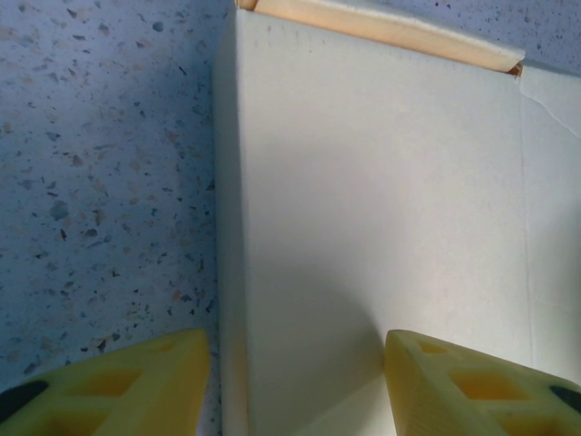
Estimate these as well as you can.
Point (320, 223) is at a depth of 3.5 inches.
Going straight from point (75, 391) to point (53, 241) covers 1.9 inches.
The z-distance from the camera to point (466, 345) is 4.2 inches.
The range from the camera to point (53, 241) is 3.7 inches.
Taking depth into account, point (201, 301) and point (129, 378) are 1.7 inches apart.
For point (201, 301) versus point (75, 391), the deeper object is point (201, 301).
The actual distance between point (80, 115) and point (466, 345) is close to 5.2 inches.
